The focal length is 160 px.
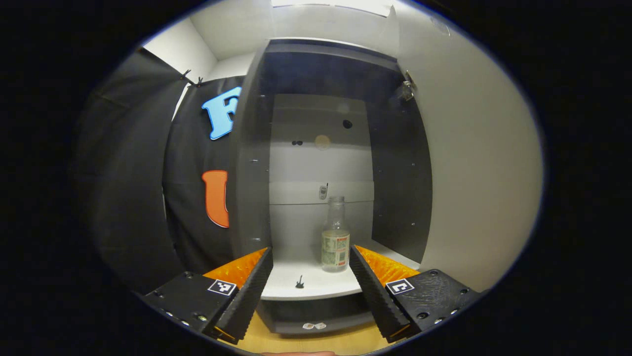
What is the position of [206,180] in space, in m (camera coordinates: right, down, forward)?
(-0.475, 0.007, 0.574)

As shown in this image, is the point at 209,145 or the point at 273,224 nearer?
the point at 273,224

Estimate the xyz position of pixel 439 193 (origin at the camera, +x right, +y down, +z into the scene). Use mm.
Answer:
(250, 32, 245)

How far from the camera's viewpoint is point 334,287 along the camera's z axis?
0.240 m

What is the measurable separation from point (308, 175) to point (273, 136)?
0.580ft

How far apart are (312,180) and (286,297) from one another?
356mm

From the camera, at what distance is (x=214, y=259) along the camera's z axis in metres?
0.526

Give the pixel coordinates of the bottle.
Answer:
(335, 235)

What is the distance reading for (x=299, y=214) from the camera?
0.452 metres

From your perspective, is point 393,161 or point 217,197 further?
point 217,197

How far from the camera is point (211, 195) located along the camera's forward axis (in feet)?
1.850

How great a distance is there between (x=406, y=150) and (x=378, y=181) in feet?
0.515

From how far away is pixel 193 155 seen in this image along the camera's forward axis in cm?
58.7

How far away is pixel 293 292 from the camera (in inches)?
8.73

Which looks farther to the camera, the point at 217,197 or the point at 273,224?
the point at 217,197

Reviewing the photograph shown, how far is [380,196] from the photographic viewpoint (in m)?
0.455

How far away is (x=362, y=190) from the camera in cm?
48.3

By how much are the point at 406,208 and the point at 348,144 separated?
28.9 cm
